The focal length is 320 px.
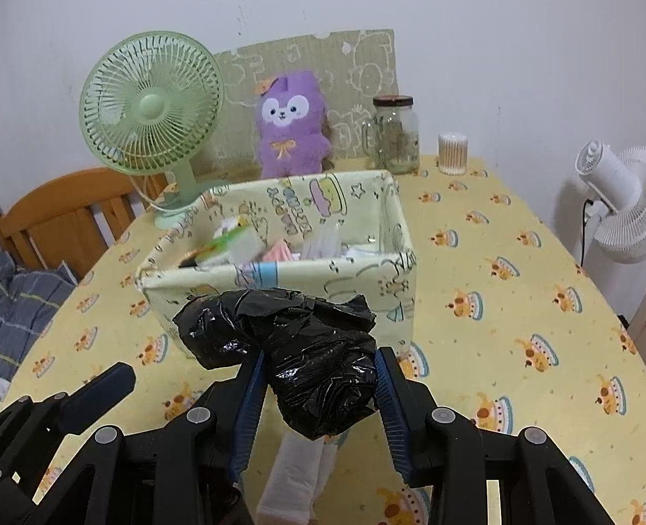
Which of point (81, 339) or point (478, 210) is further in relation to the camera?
point (478, 210)

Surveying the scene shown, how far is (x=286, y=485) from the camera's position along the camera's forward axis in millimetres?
152

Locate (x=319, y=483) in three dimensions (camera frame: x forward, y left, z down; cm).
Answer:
(15.8, 0.2, 13.4)

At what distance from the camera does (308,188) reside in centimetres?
31.3

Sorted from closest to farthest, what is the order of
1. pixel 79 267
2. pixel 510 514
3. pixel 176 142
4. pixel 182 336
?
pixel 510 514
pixel 182 336
pixel 176 142
pixel 79 267

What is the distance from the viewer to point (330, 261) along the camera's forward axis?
0.601 ft

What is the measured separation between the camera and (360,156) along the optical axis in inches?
25.74

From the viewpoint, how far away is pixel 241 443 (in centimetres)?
7.2

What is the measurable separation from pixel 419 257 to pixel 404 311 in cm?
15.2

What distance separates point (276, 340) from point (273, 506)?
4.75 inches

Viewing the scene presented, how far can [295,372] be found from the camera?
106mm

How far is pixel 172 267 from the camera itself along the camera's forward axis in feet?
0.79

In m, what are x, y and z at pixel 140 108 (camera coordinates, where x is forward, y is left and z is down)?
(0.335, 0.243, -0.208)

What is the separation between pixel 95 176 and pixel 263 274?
778 millimetres

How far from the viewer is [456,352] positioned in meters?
0.23

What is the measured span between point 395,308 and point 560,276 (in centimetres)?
23.2

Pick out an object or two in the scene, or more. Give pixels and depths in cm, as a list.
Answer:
- fabric box (282, 278): 18.9 cm
- table (528, 335): 22.9 cm
- folded towel (292, 504): 14.5 cm
- crumpled black plastic bag (303, 355): 10.9 cm

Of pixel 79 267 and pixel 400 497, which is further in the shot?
pixel 79 267
